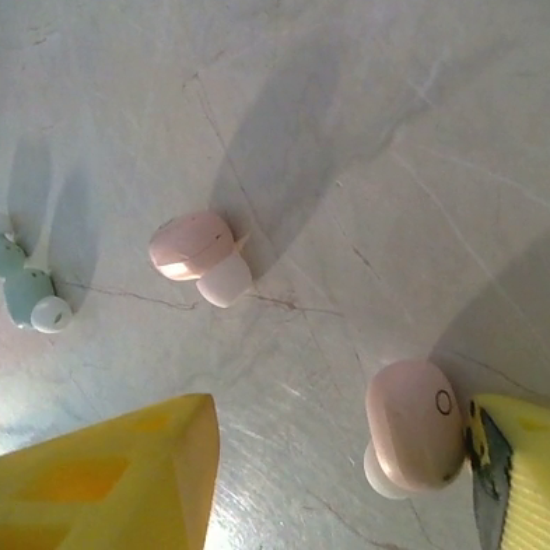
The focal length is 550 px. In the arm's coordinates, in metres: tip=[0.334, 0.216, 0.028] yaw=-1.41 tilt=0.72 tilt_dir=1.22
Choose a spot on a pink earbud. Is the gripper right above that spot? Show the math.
Pink earbud: at (413, 424)
Where the gripper would land: (358, 412)
Gap right in the picture ≈ 0.010 m
Gap up in the picture ≈ 0.000 m
Picture right, in the arm's axes = (cos(yaw), sin(yaw)) = (cos(-1.41), sin(-1.41)) = (0.160, -0.987)
Picture up, in the arm's axes = (-sin(yaw), cos(yaw)) = (0.987, 0.160)
Move = gap right × picture right + gap up × picture up = 0.010 × (0.160, -0.987) + 0.000 × (0.987, 0.160) = (0.002, -0.010) m
Goal = tip + move = (0.334, 0.216) + (0.002, -0.010) = (0.336, 0.206) m
Distance to move = √(0.002² + (-0.010)²) = 0.010 m
Lined up (within 0.02 m)? 0.010 < 0.02, so yes
